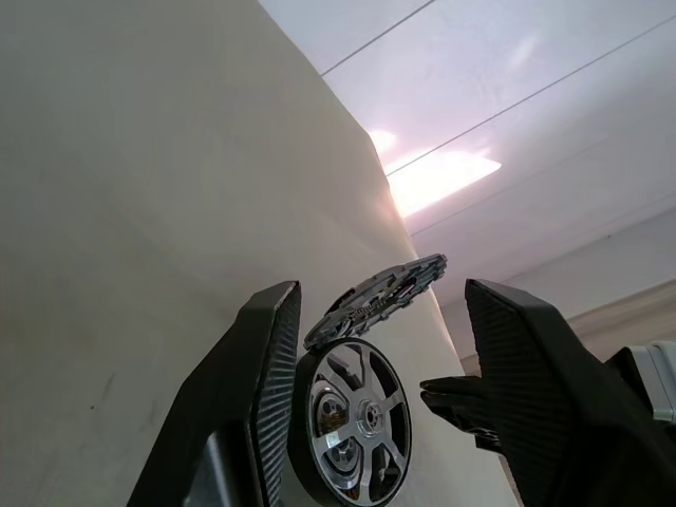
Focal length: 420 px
<question>Taking pixel 383,275 as the reference, how far behind it is pixel 510,112 in depth (inches)?</question>
<answer>29.6</answer>
<question>Estimate the camera's range to pixel 563,91. Give it in inches.</question>
<answer>36.6</answer>
<question>Pixel 469,429 or pixel 365,294, which one's closer?</question>
<answer>pixel 365,294</answer>
<question>From the camera, how far is pixel 562,108 (inches)?</question>
<answer>38.0</answer>
<question>the camera and pixel 392,21 more than 15 inches apart?</question>
<answer>Yes.</answer>
